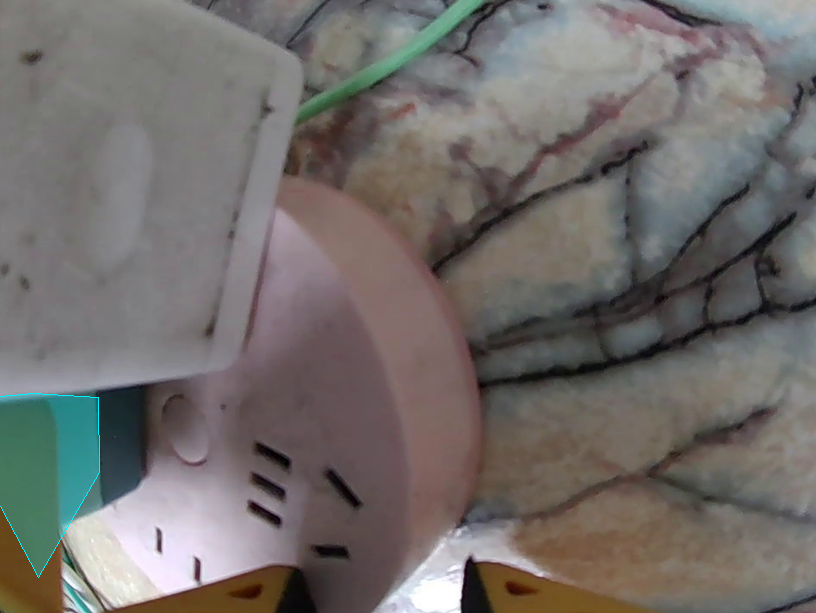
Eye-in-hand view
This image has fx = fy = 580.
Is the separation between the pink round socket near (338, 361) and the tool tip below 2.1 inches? Yep
